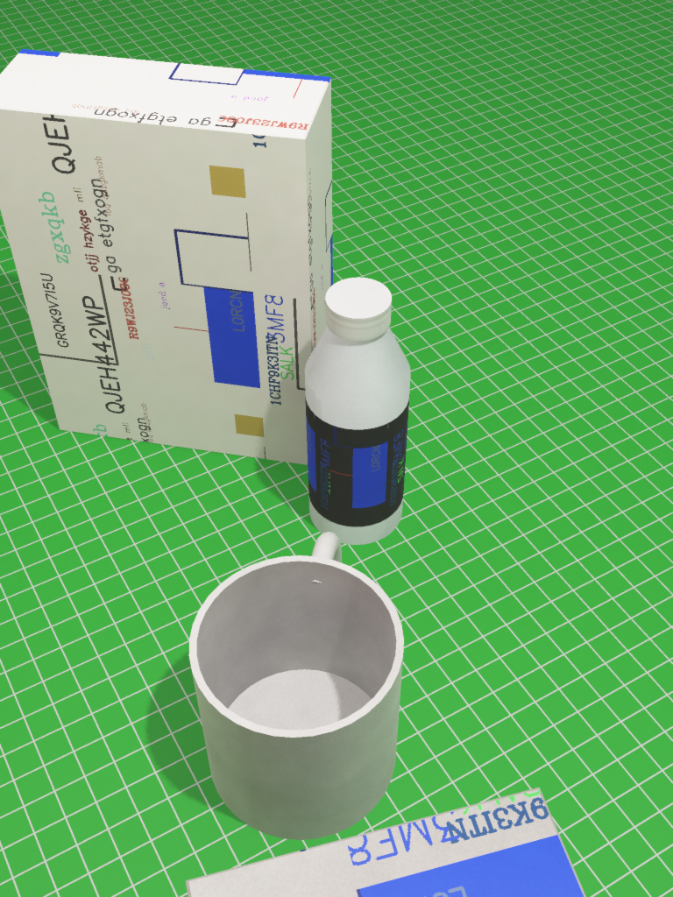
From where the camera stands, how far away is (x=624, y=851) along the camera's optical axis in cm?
45.6

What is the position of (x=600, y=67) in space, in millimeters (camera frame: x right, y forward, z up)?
(233, 944, 336)

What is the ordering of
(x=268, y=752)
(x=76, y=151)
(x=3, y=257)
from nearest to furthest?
(x=268, y=752) → (x=76, y=151) → (x=3, y=257)

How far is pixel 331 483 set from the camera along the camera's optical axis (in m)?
0.54

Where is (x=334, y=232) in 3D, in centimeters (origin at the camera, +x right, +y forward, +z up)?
(-0.2, 77.2, 15.6)

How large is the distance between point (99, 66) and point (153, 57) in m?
0.49

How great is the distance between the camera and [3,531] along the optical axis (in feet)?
1.90

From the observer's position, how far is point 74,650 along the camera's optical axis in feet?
1.73

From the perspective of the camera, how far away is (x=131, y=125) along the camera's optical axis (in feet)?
1.56

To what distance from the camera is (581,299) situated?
0.72 meters

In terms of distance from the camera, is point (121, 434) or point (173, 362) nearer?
point (173, 362)

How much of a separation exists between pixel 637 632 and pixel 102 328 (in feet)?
1.04

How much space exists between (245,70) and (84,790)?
13.33 inches

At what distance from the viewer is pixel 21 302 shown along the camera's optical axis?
71.8 cm

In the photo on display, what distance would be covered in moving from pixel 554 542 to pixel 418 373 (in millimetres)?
150

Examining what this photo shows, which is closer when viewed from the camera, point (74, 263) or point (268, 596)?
point (268, 596)

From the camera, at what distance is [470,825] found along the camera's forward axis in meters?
0.28

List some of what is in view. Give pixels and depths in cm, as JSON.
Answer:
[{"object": "bottle", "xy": [357, 416], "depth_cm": 50.3}, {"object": "box", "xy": [171, 244], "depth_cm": 51.8}]
